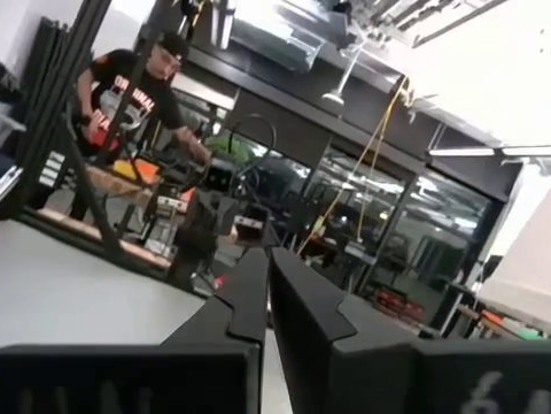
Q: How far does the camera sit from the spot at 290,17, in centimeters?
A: 370.2 cm.
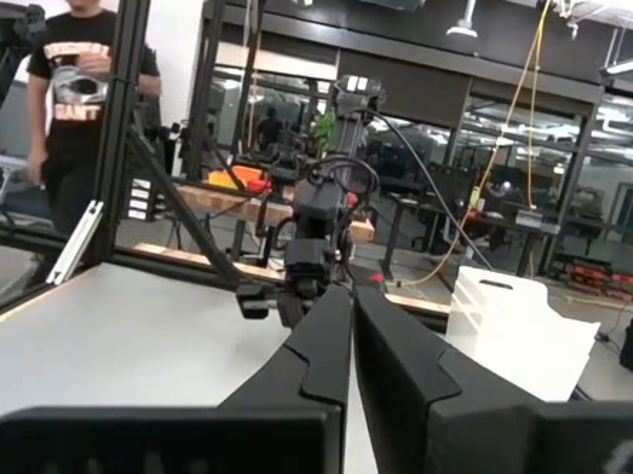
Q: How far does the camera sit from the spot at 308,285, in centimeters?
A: 57.3 cm.
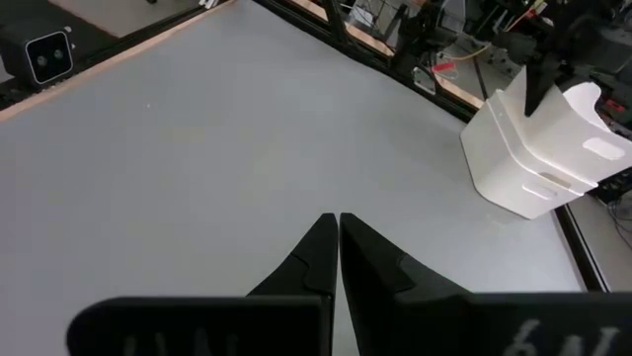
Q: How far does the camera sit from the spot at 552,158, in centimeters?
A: 43.8 cm.
